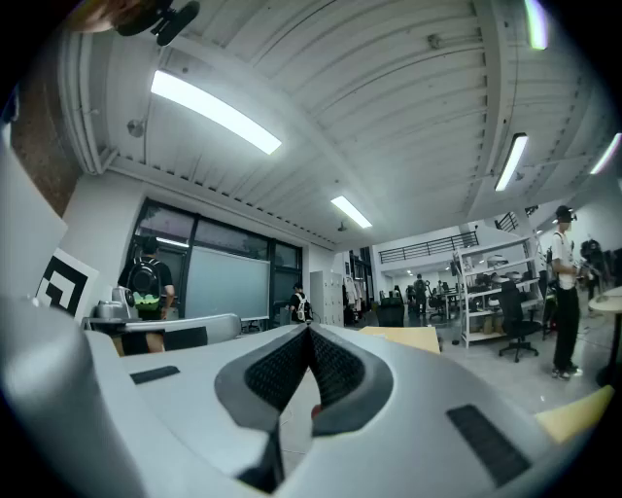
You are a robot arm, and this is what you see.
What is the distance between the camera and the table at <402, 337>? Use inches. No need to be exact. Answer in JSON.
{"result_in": 52}
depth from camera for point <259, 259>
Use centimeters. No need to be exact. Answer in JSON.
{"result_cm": 296}
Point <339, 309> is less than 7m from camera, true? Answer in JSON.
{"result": true}
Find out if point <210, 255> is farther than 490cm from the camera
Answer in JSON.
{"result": false}
